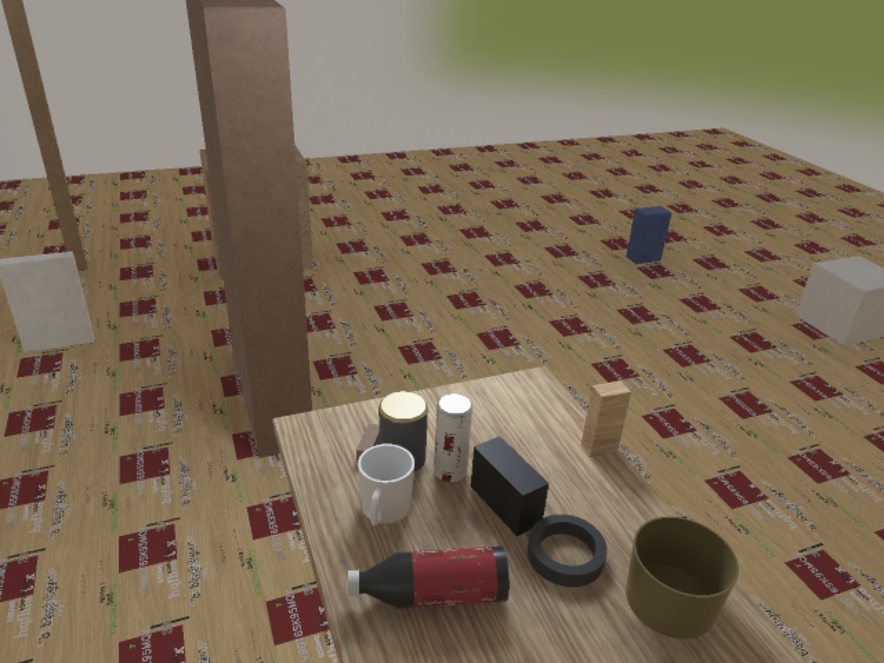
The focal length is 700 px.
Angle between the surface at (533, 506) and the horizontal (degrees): 90
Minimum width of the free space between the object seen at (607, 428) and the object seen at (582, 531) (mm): 161
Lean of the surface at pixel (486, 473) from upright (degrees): 0
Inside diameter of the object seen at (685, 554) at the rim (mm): 120
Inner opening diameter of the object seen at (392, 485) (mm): 72
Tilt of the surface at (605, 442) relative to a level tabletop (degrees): 90
